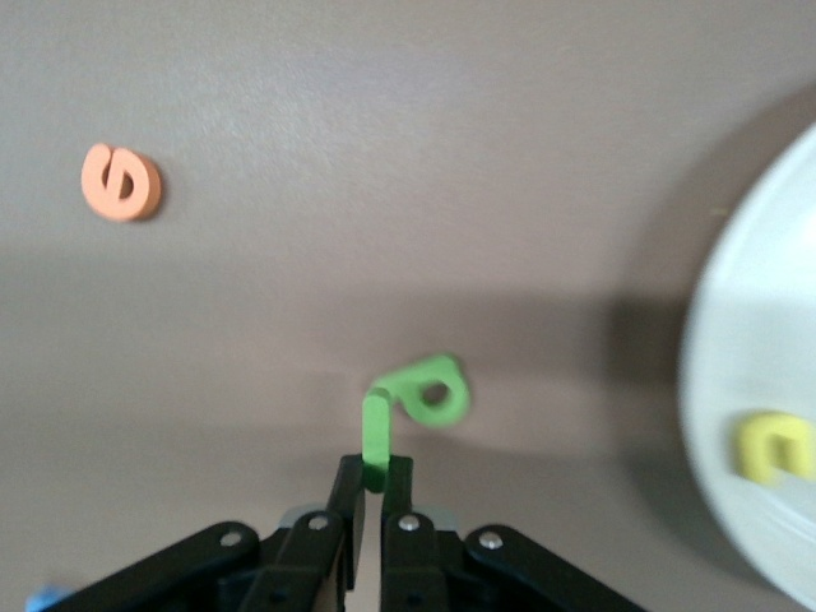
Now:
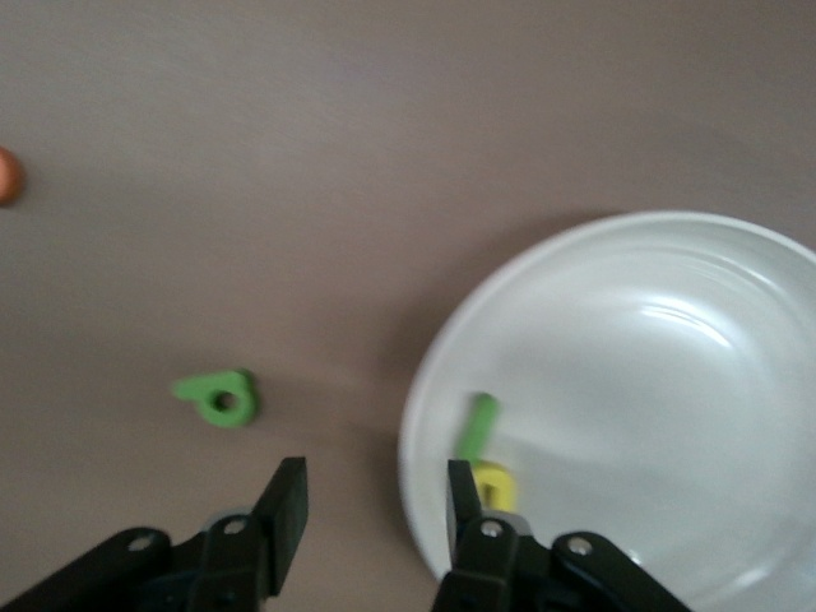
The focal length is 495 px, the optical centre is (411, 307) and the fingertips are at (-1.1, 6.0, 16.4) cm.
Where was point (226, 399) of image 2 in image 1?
[437, 391]
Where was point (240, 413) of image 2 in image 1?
[455, 406]
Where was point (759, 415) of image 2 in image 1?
out of view
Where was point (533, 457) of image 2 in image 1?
out of view
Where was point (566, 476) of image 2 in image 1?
out of view
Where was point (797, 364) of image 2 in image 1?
out of view
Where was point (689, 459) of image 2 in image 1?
out of view
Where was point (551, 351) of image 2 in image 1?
out of view
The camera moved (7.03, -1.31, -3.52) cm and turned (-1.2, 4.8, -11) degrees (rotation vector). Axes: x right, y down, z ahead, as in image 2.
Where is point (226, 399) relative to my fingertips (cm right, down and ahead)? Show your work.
In image 1: (437, 391)
Lens distortion: small
With the camera's turn undone = (437, 391) rotated by (1.2, -4.8, 11) degrees = (380, 380)
Parallax in x = 380 - 226 = 154 px
Pixels from centre = 380 - 411 = -31 px
Depth = (focal length × move right - pixels from centre × move ahead) / parallax = (495 × 7.03 - (-31) × (-3.52)) / 154 = (3479.85 - 109.12) / 154 = 3370.73 / 154 = 21.9 cm
Right of the camera = (x - centre x) × depth / focal length = (226 - 411) × 21.9 / 495 = -8.2 cm
Down from the camera = (y - centre y) × depth / focal length = (399 - 307) × 21.9 / 495 = 4.1 cm
Offset = (right, down, depth) - fingertips = (-8.2, 4.1, 21.9) - (-1.1, 6.0, 16.4) = (-7.1, -1.9, 5.5) cm
Is that point where the fingertips would close? no
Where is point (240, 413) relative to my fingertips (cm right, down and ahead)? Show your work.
In image 1: (455, 406)
Lens distortion: small
With the camera's turn undone = (455, 406) rotated by (1.2, -4.8, 11) degrees = (395, 398)
Parallax in x = 395 - 240 = 155 px
Pixels from centre = 395 - 411 = -16 px
Depth = (focal length × move right - pixels from centre × move ahead) / parallax = (495 × 7.03 - (-16) × (-3.52)) / 155 = (3479.85 - 56.32) / 155 = 3423.53 / 155 = 22.1 cm
Right of the camera = (x - centre x) × depth / focal length = (240 - 411) × 22.1 / 495 = -7.6 cm
Down from the camera = (y - centre y) × depth / focal length = (413 - 307) × 22.1 / 495 = 4.7 cm
Offset = (right, down, depth) - fingertips = (-7.6, 4.7, 22.1) - (-1.1, 6.0, 16.4) = (-6.5, -1.3, 5.7) cm
Is that point where the fingertips would close? no
